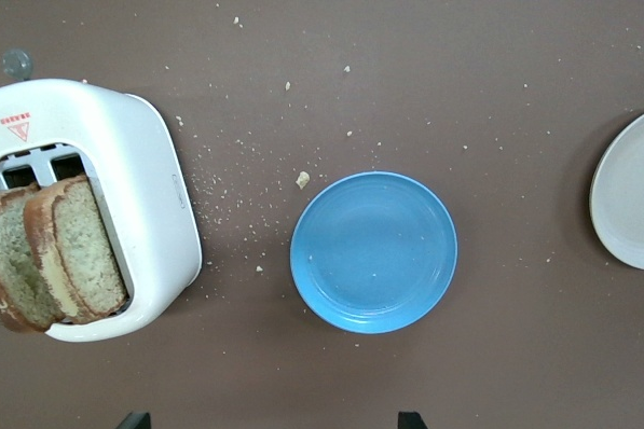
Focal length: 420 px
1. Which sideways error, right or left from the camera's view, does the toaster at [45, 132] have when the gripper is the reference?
left
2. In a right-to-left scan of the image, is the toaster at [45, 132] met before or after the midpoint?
after
